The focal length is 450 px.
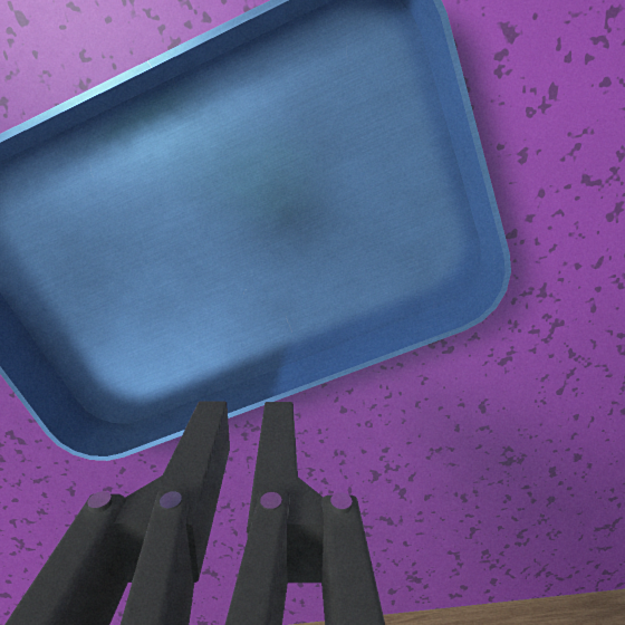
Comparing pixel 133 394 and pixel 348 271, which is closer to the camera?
pixel 348 271

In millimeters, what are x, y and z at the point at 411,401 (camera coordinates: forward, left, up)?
(323, -72, -64)

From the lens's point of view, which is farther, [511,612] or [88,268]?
[511,612]

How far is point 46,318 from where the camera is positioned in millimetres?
293

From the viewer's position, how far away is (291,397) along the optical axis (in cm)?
32.0

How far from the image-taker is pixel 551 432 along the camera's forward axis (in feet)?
1.10

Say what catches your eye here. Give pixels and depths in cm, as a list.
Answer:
- tray (243, 221): 27.2 cm

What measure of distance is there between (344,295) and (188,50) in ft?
0.52

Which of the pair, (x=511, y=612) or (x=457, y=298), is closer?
(x=457, y=298)

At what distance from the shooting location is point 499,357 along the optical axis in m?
0.31

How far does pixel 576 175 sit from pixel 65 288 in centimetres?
32.4

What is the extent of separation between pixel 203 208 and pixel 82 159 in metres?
0.07

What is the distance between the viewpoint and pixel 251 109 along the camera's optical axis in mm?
250

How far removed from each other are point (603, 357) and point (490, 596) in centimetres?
24.1

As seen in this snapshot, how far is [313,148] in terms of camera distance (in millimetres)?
257

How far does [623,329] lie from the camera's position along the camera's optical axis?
305 mm

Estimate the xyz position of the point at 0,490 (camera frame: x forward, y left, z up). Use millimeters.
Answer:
(347, 242, -138)

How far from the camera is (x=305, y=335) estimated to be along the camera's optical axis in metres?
0.30
